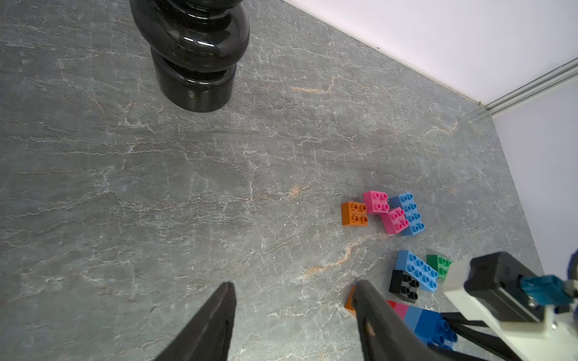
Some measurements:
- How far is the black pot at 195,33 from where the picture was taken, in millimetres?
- The distance from the camera to the black pot at 195,33 is 183 mm.
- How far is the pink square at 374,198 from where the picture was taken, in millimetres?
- The distance from the camera to the pink square at 374,198 is 319 mm.
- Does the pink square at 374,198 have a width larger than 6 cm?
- no
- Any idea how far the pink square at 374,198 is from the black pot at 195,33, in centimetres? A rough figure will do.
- The Euclidean distance from the pink square at 374,198 to the black pot at 195,33 measures 30 cm.
